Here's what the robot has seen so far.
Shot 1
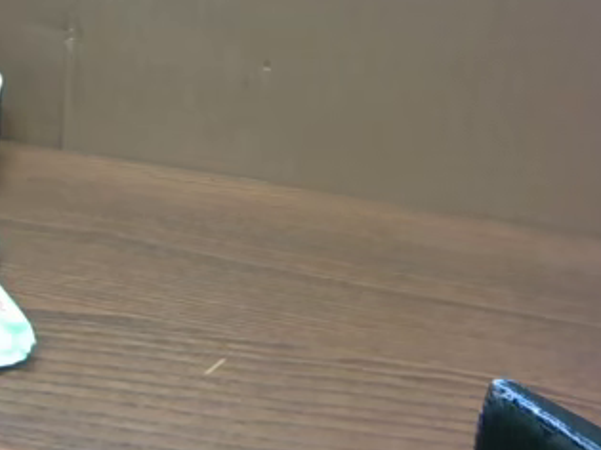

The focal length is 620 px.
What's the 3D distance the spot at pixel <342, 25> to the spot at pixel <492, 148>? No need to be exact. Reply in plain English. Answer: As the crow flies, the spot at pixel <342, 25> to the spot at pixel <492, 148> is 0.19 metres.
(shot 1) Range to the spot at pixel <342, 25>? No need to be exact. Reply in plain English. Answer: The spot at pixel <342, 25> is at a depth of 0.58 metres.
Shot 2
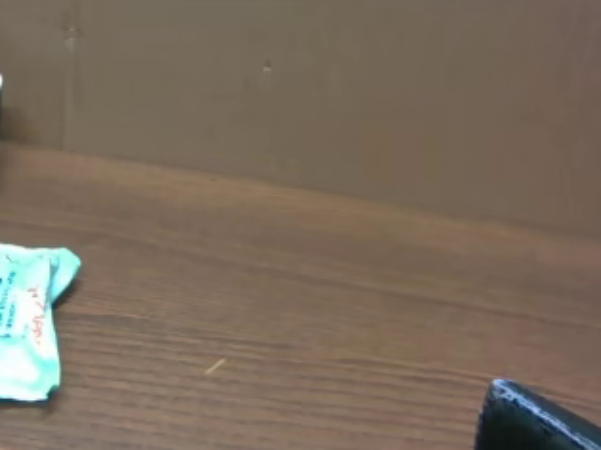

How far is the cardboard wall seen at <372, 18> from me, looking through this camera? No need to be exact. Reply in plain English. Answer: The cardboard wall seen at <372, 18> lies at roughly 0.58 metres from the camera.
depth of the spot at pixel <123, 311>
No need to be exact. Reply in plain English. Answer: The picture puts the spot at pixel <123, 311> at a depth of 0.40 metres.
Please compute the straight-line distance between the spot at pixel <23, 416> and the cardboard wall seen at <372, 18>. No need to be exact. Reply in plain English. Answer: distance from the spot at pixel <23, 416> to the cardboard wall seen at <372, 18> is roughly 0.45 metres
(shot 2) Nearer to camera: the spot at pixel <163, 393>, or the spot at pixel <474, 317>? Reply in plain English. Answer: Checking the spot at pixel <163, 393> against the spot at pixel <474, 317>, the one with less depth is the spot at pixel <163, 393>.
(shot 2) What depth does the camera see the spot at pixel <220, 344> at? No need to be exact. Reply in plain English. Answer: In camera coordinates, the spot at pixel <220, 344> has a depth of 0.40 metres.
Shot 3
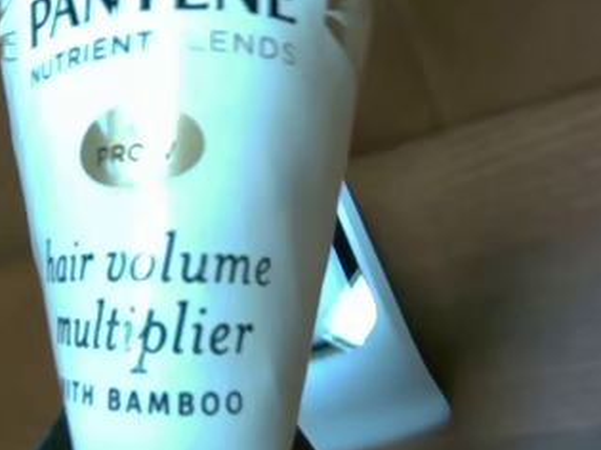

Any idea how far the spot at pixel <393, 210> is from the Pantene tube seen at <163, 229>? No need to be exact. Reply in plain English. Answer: The estimated distance from the Pantene tube seen at <163, 229> to the spot at pixel <393, 210> is 0.30 metres.
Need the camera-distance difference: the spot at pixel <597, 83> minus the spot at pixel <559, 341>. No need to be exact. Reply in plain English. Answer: Relative to the spot at pixel <559, 341>, the spot at pixel <597, 83> is further back by 0.05 metres.
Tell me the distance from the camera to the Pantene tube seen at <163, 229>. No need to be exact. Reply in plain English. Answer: Measured from the camera, the Pantene tube seen at <163, 229> is 0.05 metres away.
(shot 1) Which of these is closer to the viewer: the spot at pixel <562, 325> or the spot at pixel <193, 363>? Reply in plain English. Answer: Looking at the spot at pixel <562, 325> and the spot at pixel <193, 363>, what sits nearer the lens is the spot at pixel <193, 363>.
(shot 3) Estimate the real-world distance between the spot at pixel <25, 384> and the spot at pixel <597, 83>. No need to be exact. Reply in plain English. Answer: The real-world distance between the spot at pixel <25, 384> and the spot at pixel <597, 83> is approximately 0.37 metres.
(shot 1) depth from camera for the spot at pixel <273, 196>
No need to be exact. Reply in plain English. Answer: The spot at pixel <273, 196> has a depth from the camera of 0.62 metres.
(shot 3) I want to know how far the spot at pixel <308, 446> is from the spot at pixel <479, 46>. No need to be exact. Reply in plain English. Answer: The spot at pixel <308, 446> and the spot at pixel <479, 46> are 0.27 metres apart.
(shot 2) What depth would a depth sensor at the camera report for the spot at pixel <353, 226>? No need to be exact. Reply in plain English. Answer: The spot at pixel <353, 226> is at a depth of 0.60 metres.
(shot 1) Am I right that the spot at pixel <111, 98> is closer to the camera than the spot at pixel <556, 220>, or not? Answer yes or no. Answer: Yes
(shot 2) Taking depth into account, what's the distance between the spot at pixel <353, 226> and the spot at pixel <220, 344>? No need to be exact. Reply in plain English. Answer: The spot at pixel <220, 344> lies at a distance from the spot at pixel <353, 226> of about 0.23 metres.
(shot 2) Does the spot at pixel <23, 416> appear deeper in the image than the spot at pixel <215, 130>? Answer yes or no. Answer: No
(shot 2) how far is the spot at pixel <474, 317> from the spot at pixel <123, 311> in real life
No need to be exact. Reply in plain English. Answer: A string stretched from the spot at pixel <123, 311> to the spot at pixel <474, 317> would measure 0.26 metres.
